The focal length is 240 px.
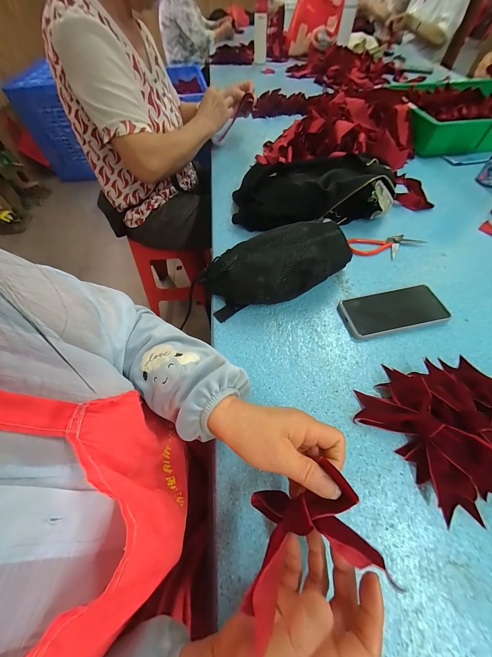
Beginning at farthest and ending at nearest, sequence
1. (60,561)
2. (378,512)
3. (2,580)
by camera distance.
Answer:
1. (378,512)
2. (60,561)
3. (2,580)

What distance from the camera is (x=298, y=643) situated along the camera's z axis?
146mm

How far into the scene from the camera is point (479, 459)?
0.246m

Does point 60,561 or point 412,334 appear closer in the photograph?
point 60,561

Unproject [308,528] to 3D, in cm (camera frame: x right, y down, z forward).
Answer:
(5.1, 16.3, 19.3)

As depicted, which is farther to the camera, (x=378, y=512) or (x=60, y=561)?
(x=378, y=512)

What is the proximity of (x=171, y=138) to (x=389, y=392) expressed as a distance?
687mm

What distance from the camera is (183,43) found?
1.500m

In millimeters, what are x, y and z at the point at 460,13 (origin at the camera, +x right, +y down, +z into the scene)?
(1113, -1631, 1228)

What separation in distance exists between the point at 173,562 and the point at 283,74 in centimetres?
171.1

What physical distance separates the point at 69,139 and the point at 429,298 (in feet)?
7.894

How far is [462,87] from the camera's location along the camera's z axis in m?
0.743

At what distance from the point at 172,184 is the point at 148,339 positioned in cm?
63.6

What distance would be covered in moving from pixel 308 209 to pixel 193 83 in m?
1.708

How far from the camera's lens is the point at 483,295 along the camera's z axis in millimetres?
413

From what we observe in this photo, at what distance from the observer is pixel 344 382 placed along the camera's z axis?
1.121 feet

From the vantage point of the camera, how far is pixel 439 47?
1301 mm

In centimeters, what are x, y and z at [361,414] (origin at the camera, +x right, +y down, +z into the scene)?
(14.9, 11.2, 30.7)

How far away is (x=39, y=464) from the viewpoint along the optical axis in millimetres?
163

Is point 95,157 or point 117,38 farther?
point 95,157

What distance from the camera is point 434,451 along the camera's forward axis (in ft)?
0.886

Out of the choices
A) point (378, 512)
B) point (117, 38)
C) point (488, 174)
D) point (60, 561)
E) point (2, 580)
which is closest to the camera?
point (2, 580)

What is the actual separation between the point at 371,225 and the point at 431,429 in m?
0.442
